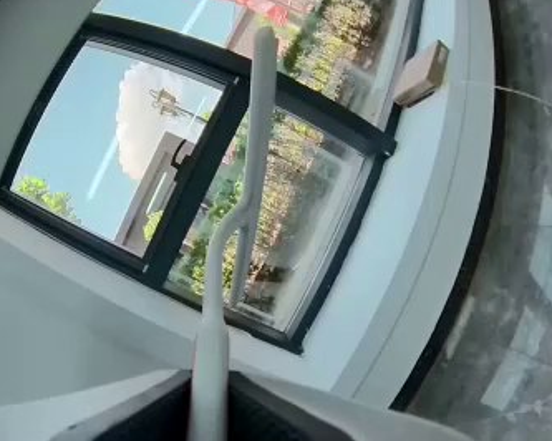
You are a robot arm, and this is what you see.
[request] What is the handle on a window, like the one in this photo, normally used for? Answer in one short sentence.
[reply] It is used to open, close and latch the window.
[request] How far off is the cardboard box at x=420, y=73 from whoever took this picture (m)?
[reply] 0.871 m
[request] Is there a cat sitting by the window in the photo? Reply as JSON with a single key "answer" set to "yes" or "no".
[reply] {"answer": "no"}
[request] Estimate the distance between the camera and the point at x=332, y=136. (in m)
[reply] 1.033 m
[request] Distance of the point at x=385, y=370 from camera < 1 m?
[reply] Yes
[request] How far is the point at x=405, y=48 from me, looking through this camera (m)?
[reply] 1.110 m
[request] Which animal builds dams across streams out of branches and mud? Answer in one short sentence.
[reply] Beavers build dams out of branches and mud.
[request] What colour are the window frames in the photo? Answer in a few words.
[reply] Dark grey or black
